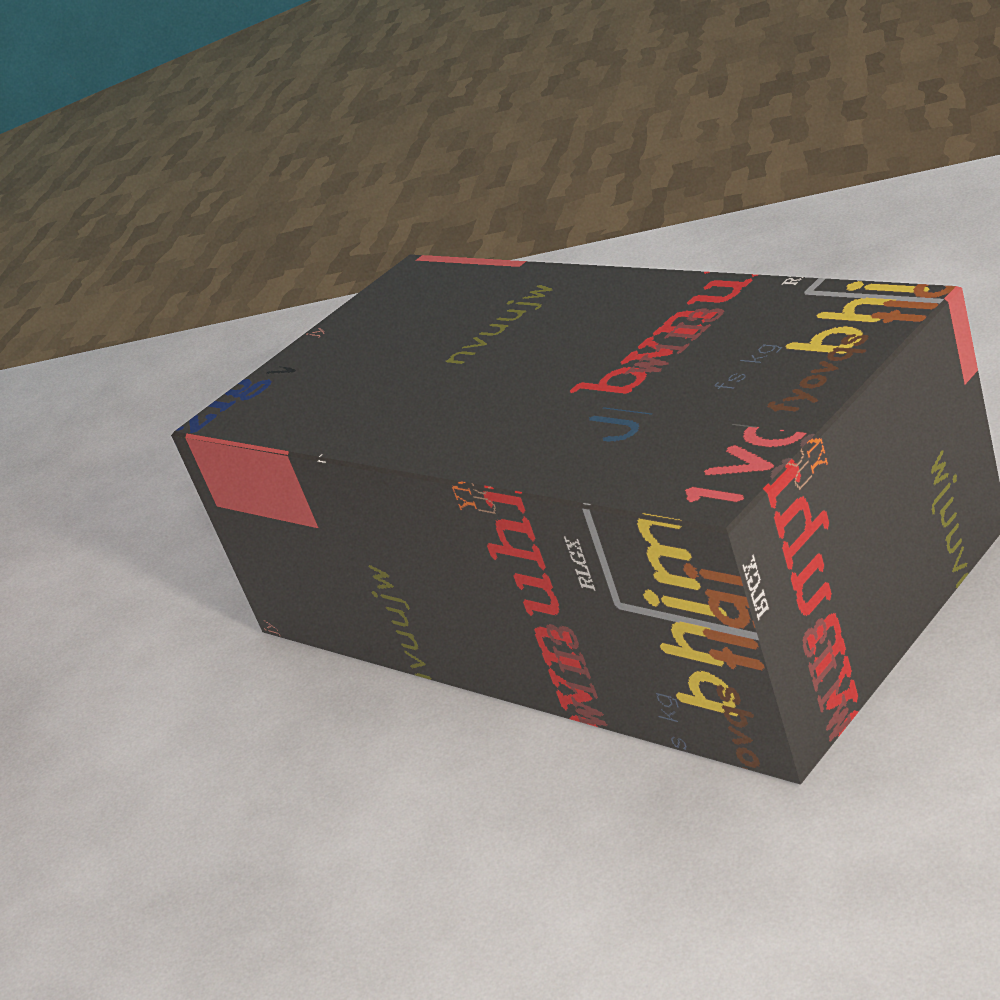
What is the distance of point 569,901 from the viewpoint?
1.150ft

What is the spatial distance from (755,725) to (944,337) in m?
0.09

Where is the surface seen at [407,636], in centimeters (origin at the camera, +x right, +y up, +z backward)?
(-2.2, -3.2, -42.2)

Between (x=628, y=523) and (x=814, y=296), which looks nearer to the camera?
(x=628, y=523)

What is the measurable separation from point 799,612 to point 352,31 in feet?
10.57

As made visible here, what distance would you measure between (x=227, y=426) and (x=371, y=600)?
0.06m

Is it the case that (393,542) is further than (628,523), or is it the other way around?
(393,542)

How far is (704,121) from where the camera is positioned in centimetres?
243.4

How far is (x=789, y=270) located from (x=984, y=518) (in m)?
0.17

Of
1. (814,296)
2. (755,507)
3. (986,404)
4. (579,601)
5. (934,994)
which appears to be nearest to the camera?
(934,994)

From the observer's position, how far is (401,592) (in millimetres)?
412

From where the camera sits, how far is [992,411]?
17.83 inches

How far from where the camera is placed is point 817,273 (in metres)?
0.55

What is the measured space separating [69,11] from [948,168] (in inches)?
128.06

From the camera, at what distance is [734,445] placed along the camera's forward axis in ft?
1.15

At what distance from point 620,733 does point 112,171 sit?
288.3 cm

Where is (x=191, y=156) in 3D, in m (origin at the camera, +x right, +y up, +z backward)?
(-0.529, 0.588, -3.042)

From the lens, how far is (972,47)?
2361 millimetres

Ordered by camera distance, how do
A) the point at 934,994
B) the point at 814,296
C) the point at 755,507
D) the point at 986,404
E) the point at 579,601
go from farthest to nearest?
the point at 986,404 → the point at 814,296 → the point at 579,601 → the point at 755,507 → the point at 934,994

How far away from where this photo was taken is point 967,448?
0.39 metres

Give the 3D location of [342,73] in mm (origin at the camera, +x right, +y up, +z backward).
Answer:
(-283, 766, -3190)

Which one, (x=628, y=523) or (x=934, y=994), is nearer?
(x=934, y=994)

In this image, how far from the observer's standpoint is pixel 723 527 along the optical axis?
0.33m
